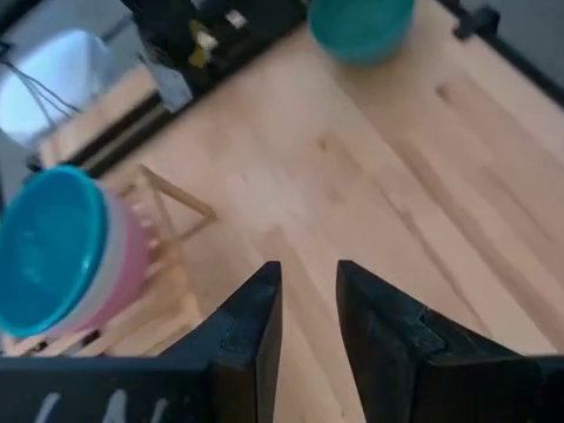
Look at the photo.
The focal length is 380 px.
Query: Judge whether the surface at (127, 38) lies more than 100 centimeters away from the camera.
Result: Yes.
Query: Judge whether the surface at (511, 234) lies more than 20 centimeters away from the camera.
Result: Yes.
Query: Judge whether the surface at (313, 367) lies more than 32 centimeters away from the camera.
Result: Yes.
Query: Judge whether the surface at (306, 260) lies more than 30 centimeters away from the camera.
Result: Yes.
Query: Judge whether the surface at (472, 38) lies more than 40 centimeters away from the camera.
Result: Yes.
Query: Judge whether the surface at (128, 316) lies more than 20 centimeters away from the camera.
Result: Yes.
